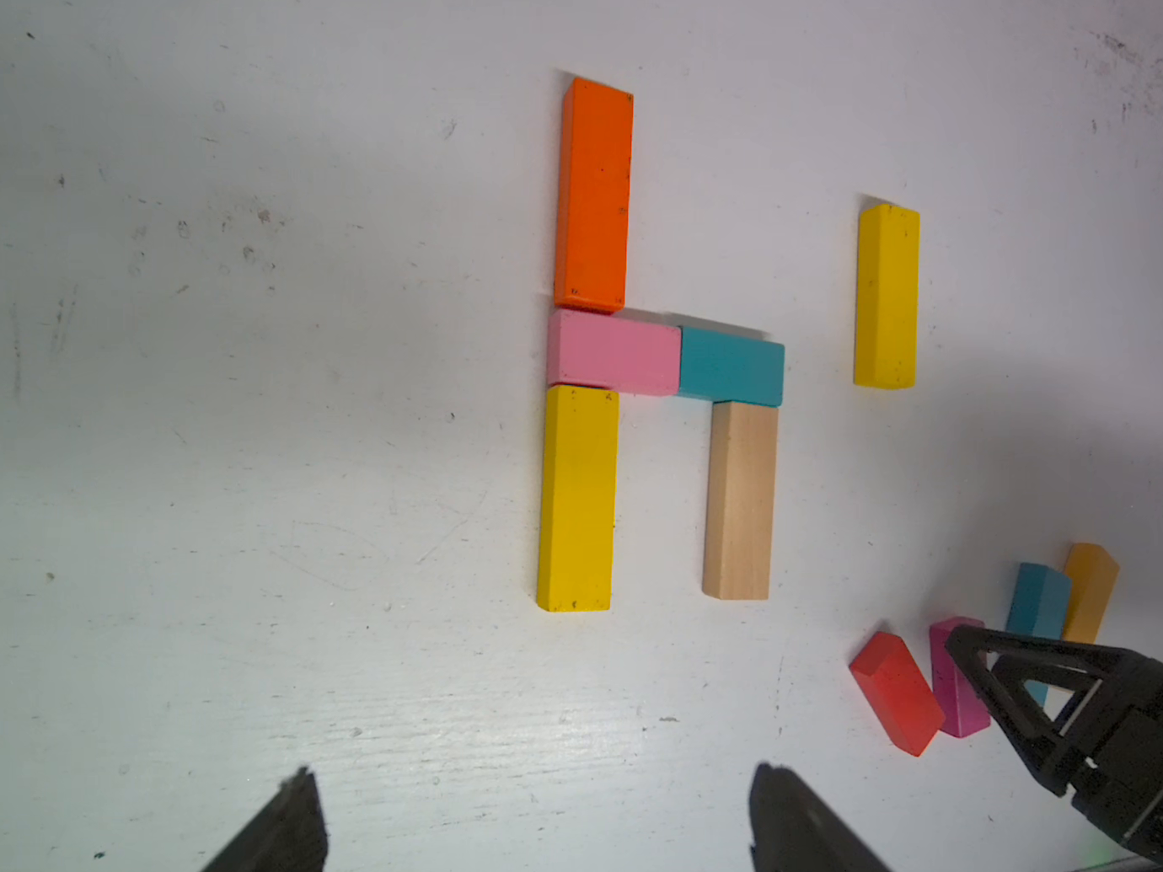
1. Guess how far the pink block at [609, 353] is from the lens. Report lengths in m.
0.242 m
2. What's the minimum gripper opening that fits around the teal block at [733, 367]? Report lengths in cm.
2.8 cm
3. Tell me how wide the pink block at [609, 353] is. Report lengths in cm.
2.9 cm
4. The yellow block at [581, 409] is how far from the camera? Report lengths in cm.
23.8 cm
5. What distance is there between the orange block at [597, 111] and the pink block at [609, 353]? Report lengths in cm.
9.6 cm
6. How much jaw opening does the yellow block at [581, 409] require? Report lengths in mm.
31 mm
